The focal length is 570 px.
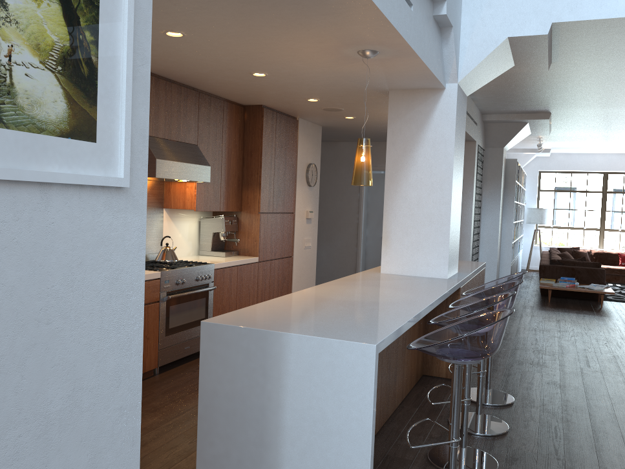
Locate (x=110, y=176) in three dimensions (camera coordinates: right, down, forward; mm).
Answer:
(-441, -127, 1253)

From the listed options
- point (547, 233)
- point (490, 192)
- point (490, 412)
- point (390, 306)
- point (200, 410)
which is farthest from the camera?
point (547, 233)

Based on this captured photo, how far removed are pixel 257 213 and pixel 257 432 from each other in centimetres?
368

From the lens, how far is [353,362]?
100 inches

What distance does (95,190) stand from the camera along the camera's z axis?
3.99 ft

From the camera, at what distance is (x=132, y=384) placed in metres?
1.36

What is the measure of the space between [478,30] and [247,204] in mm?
2905

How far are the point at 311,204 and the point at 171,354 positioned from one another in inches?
126

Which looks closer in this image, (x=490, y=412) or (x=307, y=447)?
(x=307, y=447)

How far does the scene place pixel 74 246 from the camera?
1.17 m

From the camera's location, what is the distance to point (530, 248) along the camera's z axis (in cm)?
1472

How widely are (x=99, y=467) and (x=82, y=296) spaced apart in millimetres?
396

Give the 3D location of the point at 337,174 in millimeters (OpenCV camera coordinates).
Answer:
(417, -996, 9486)

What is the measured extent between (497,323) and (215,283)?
3.42 metres

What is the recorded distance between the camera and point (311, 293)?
3863 mm

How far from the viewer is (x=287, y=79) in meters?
4.83

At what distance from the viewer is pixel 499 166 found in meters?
9.72

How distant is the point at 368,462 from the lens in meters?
2.53

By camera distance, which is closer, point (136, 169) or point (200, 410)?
point (136, 169)

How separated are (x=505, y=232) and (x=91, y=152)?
996cm

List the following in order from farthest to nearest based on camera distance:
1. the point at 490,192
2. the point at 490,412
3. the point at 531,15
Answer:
1. the point at 490,192
2. the point at 531,15
3. the point at 490,412

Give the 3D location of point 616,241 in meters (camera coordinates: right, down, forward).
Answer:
(7.59, 0.18, 14.30)

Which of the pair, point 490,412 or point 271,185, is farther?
point 271,185
